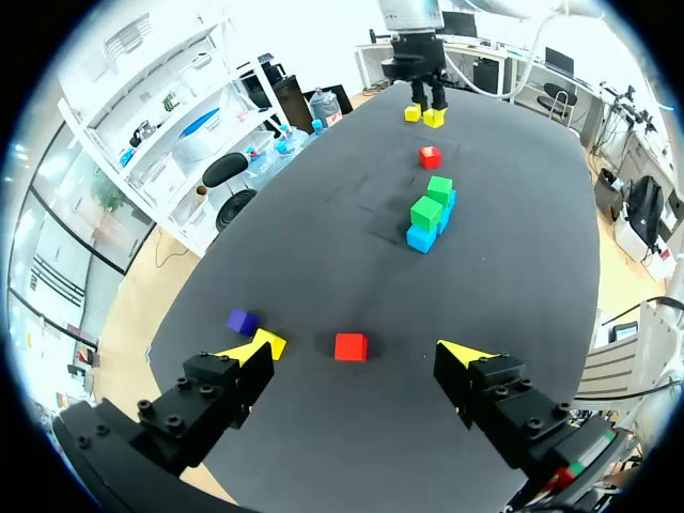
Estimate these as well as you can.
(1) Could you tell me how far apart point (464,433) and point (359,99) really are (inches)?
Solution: 117.5
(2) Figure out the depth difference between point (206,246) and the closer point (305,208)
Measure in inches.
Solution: 38.5
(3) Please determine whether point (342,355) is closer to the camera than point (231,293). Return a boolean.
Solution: true
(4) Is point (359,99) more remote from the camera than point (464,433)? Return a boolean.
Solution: true
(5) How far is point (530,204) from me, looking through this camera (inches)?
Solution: 11.4
